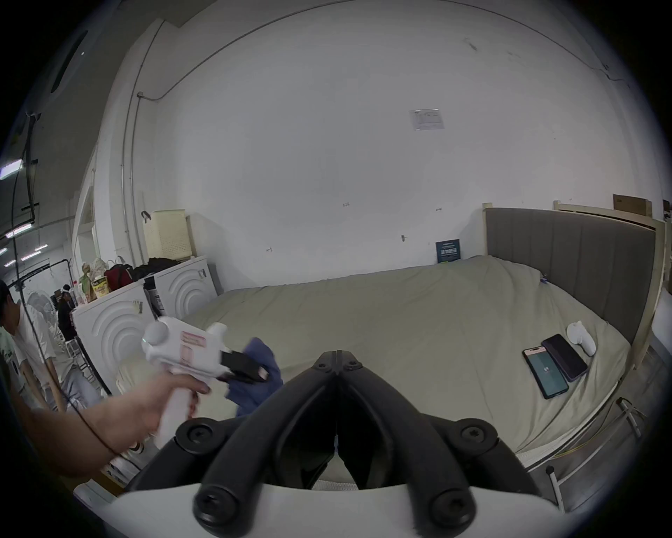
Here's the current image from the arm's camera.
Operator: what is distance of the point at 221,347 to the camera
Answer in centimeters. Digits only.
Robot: 27.3
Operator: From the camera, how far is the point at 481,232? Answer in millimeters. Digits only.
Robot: 1132
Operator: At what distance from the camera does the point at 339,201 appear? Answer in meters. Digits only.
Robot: 1.282
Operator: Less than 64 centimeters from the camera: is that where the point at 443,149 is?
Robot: no
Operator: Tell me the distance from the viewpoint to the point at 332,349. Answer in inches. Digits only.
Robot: 22.4
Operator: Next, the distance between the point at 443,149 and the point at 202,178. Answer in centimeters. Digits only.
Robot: 198.0
